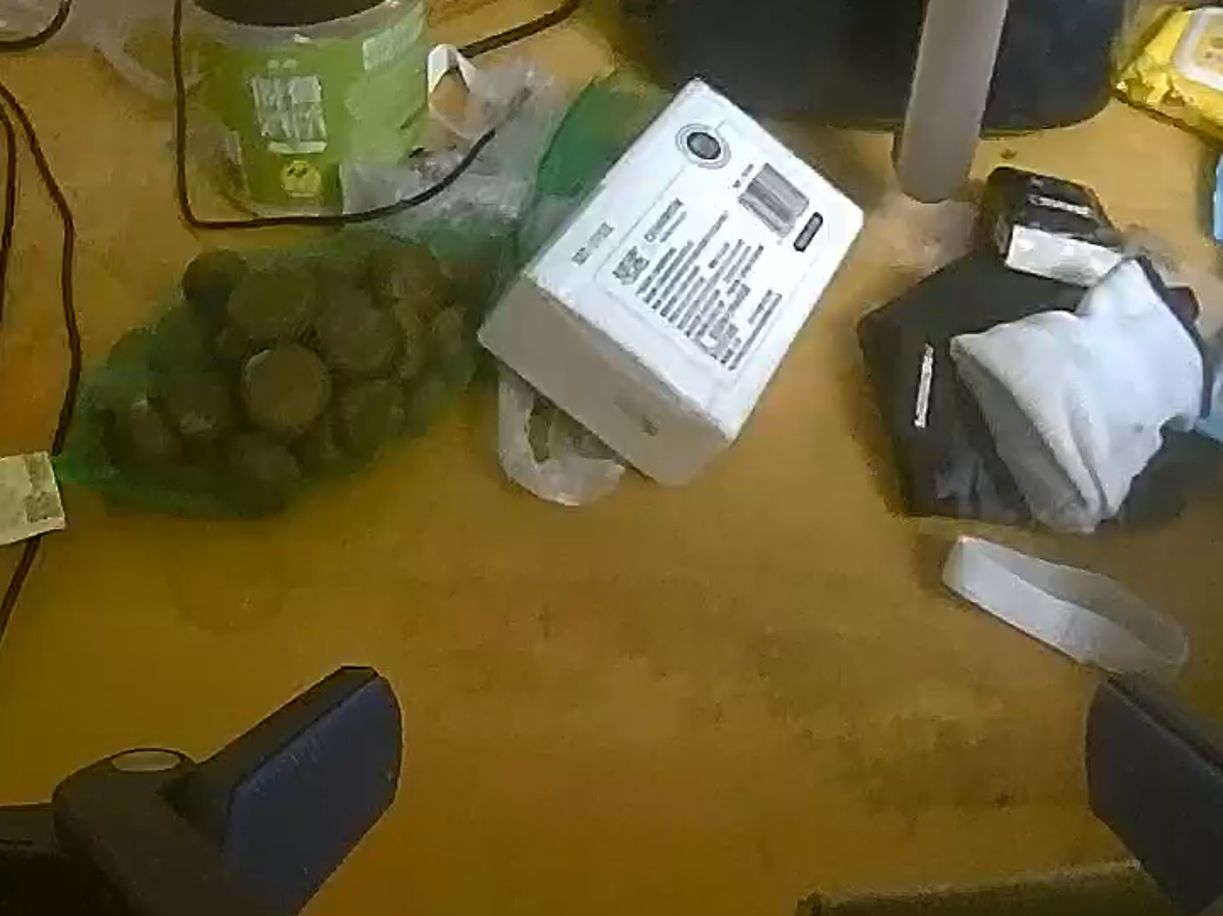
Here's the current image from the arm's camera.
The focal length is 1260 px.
### how wide would u say the white box at pixel (x=684, y=275) is
8.3 cm

